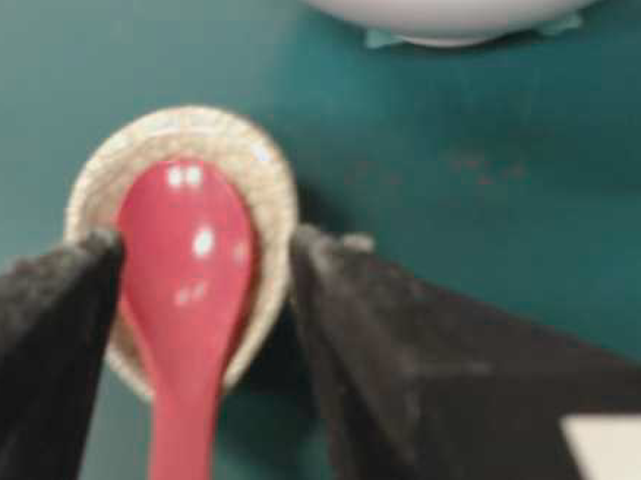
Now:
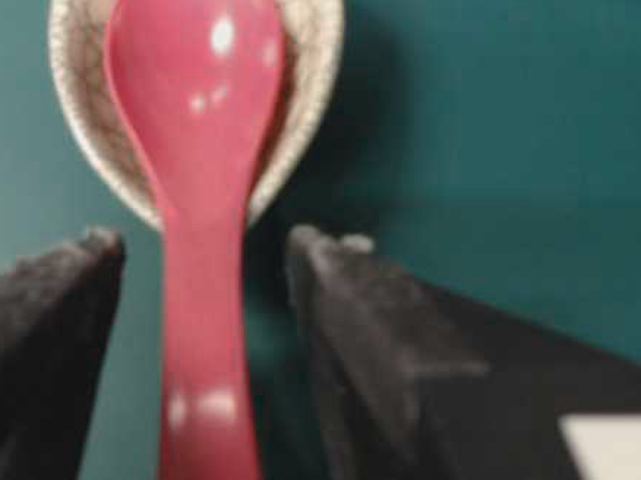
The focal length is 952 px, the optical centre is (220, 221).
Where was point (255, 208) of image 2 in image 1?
[227, 384]
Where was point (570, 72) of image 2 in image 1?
[492, 253]
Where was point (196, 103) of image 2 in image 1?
[181, 298]
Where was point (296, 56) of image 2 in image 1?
[262, 250]
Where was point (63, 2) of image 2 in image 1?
[75, 213]
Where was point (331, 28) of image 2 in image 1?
[287, 232]
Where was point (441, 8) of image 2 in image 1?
[386, 200]
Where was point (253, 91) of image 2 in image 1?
[226, 284]
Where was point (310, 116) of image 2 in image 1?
[271, 305]
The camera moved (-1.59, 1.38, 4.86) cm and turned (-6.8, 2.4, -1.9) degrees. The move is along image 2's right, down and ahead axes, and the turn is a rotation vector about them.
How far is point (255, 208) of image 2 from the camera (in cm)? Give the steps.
Match in image 1: (227, 384)
Lens distortion: small
With the camera's turn undone = (227, 384) rotated by (6.8, -2.4, 1.9) degrees = (184, 269)
Parallax in x = 184 − 255 = -71 px
Pixels from centre = 184 − 220 = -36 px
Depth = (focal length × move right − pixels from centre × move ahead) / parallax = (952 × (-1.59) − (-36) × 4.86) / (-71) = (-1513.68 − (-174.96)) / (-71) = -1338.72 / (-71) = 18.9 cm
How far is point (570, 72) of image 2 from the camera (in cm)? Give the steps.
Match in image 1: (492, 253)
Lens distortion: small
With the camera's turn undone = (492, 253) rotated by (6.8, -2.4, 1.9) degrees = (451, 148)
Parallax in x = 451 − 570 = -119 px
Pixels from centre = 451 − 220 = 231 px
Depth = (focal length × move right − pixels from centre × move ahead) / parallax = (952 × (-1.59) − 231 × 4.86) / (-119) = (-1513.68 − 1122.66) / (-119) = -2636.34 / (-119) = 22.2 cm
